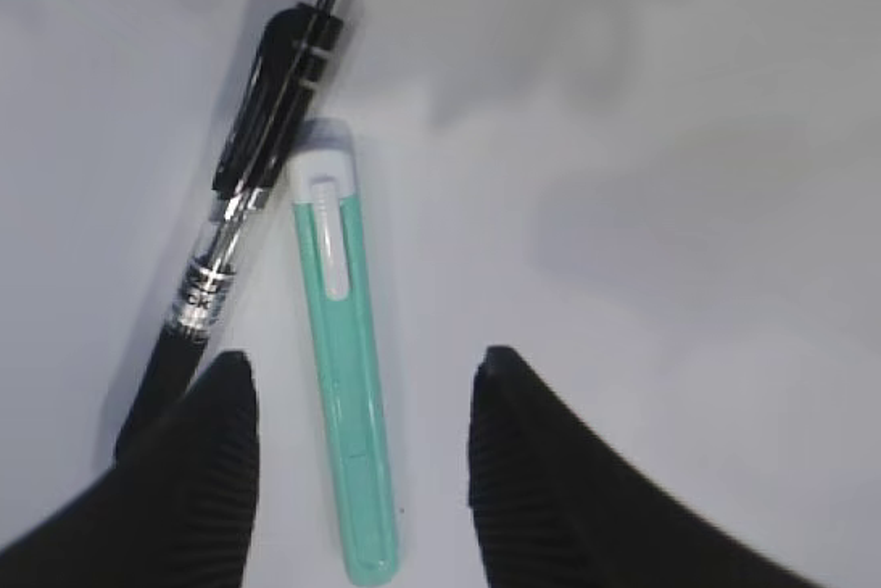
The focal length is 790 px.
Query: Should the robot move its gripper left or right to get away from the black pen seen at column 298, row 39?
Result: Right
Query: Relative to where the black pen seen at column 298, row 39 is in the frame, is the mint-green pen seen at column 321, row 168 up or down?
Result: Down
